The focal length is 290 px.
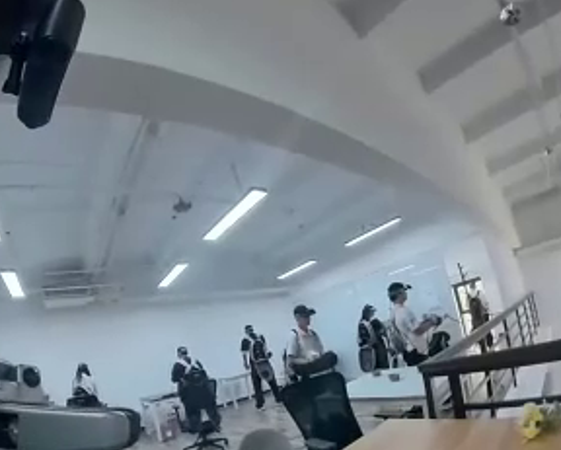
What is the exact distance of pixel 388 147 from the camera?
1.802 metres

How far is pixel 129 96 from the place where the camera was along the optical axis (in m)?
0.915

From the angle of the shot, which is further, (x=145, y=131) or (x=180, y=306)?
(x=180, y=306)

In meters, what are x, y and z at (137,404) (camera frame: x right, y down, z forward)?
(-2.634, 3.195, 4.301)

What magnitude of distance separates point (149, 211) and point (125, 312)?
7.822ft

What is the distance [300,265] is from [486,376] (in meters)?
4.865

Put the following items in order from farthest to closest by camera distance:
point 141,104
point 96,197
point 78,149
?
point 96,197, point 78,149, point 141,104

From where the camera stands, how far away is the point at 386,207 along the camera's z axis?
225.94 inches

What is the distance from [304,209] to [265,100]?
4.387 metres

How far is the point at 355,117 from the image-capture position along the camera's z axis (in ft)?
5.411

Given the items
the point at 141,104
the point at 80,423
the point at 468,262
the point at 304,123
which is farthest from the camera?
the point at 468,262

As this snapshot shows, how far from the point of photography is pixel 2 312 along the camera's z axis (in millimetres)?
3720

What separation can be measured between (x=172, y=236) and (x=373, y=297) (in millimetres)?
4105

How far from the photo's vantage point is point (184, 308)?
5720 millimetres

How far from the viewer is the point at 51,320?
4181 millimetres

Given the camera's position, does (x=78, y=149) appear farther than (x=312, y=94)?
Yes

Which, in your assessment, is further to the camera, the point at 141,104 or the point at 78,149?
the point at 78,149

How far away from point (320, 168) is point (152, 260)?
142.90 inches

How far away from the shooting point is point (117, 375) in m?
4.378

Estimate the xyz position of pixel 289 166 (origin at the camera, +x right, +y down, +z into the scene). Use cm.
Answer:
(12.5, -81.0, 419.5)

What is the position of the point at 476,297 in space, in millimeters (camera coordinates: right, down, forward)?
(3581, 1111, 4820)

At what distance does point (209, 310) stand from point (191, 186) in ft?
10.310

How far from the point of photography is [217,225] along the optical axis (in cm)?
350.0
